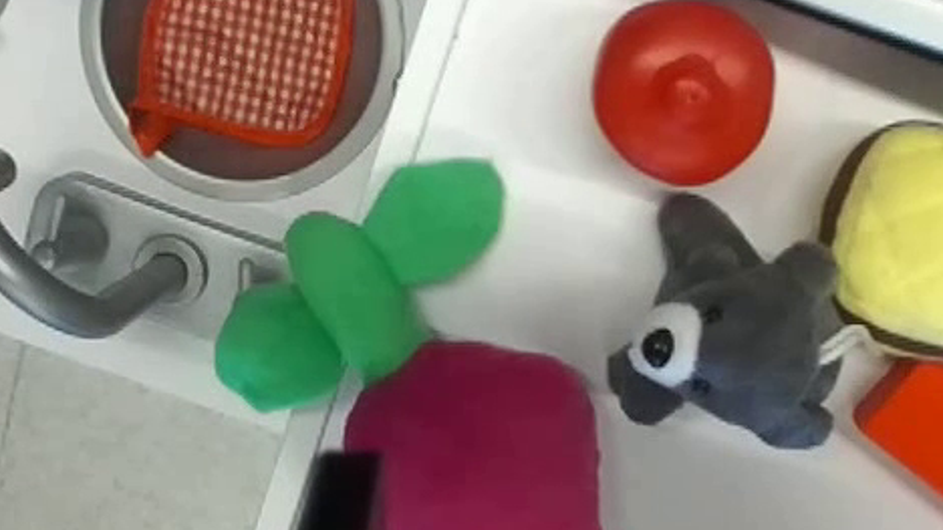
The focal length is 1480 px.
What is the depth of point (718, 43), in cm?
30.7
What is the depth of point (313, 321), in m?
0.36
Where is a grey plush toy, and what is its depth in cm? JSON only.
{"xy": [740, 351], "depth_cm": 31.3}
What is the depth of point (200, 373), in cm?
77.9
